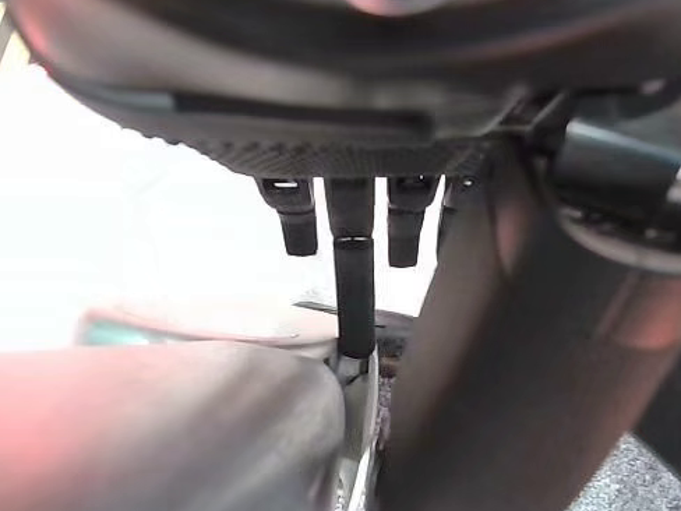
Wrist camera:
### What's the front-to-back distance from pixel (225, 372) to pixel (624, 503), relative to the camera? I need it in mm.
365 millimetres

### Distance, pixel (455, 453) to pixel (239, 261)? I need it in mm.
471 millimetres

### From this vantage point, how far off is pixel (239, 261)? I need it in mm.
528 millimetres

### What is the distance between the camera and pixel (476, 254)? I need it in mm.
65 millimetres

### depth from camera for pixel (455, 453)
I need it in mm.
81 millimetres

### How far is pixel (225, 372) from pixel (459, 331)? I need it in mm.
53 millimetres

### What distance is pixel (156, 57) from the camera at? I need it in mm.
53 millimetres

